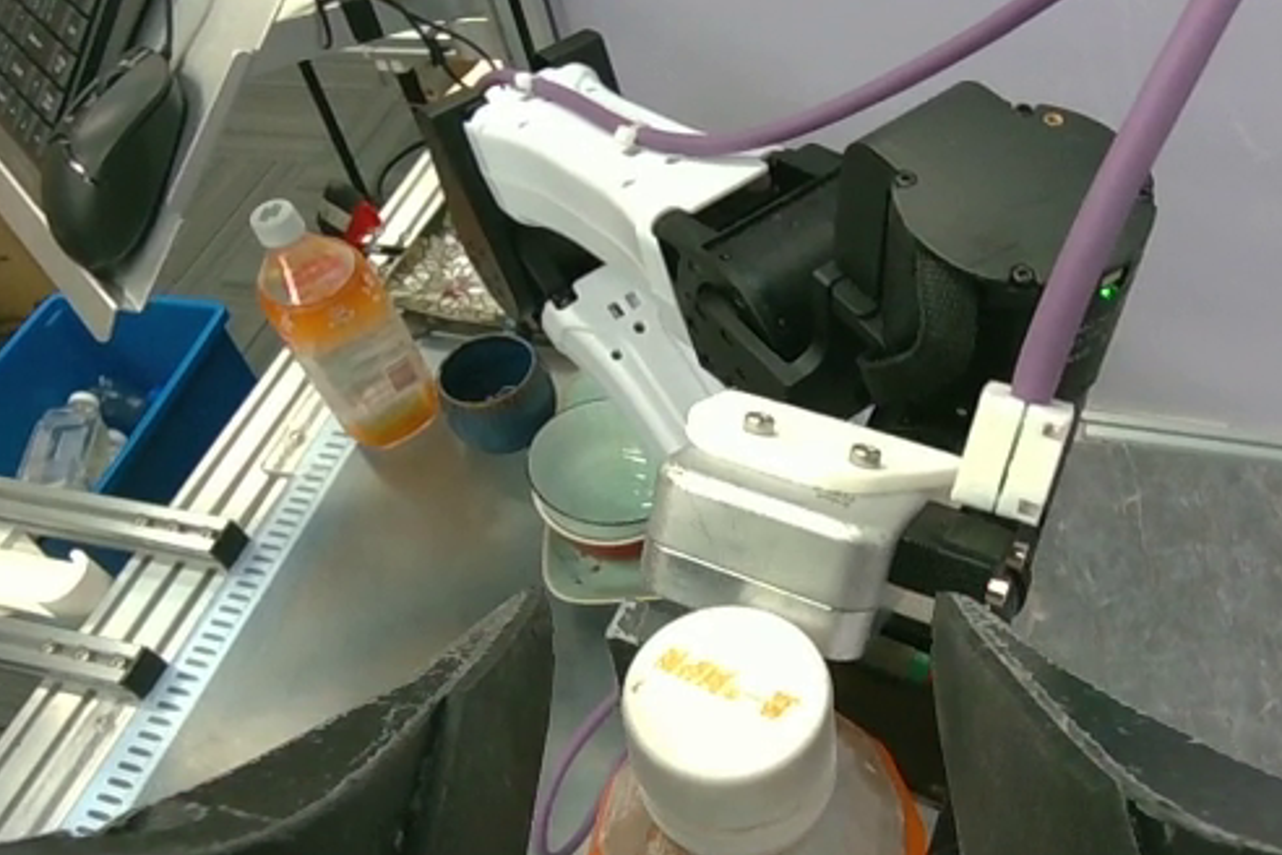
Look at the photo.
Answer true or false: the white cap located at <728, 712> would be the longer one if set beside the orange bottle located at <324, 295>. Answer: false
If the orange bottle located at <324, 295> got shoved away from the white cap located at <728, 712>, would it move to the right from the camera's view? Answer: no
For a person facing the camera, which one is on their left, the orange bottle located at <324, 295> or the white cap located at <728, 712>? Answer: the white cap
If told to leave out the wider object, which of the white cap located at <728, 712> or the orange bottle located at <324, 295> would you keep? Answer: the white cap
